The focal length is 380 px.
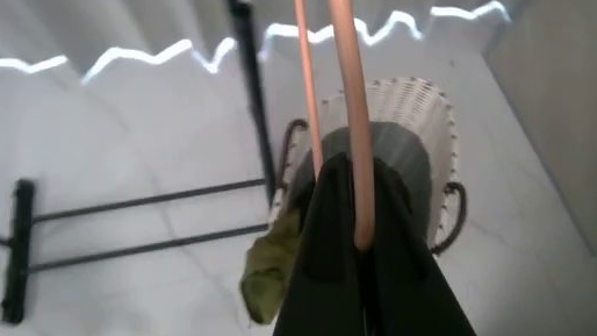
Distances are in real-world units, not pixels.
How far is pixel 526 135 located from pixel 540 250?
40.0 cm

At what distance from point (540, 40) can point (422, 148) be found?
65.2 centimetres

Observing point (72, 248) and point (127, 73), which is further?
point (127, 73)

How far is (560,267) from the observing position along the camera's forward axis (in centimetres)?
107.6

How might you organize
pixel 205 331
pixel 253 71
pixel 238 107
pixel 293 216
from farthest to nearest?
1. pixel 238 107
2. pixel 205 331
3. pixel 293 216
4. pixel 253 71

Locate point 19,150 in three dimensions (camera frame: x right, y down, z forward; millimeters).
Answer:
(-876, -54, 1214)

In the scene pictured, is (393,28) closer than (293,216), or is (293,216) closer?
(293,216)

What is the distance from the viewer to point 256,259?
2.010 feet

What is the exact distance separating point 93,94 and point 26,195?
1.254ft

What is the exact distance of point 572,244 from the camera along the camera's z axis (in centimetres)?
110.2

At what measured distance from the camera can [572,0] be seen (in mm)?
1036

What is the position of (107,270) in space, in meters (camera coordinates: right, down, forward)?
(-0.536, 0.288, 1.071)

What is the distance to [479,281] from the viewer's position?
1.060 metres

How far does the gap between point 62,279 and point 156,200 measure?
1.068 ft

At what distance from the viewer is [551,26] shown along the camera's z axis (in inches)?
43.71

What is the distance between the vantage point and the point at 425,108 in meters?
0.824

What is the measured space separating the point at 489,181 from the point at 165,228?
1.021 m

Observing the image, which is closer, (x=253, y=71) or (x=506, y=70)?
(x=253, y=71)

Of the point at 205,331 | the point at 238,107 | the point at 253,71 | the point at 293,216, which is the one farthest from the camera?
the point at 238,107

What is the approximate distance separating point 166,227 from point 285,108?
0.532 meters

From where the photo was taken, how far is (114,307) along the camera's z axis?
1.034 meters

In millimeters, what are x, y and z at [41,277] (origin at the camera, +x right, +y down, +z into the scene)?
(-714, 304, 1064)

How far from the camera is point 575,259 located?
3.560ft
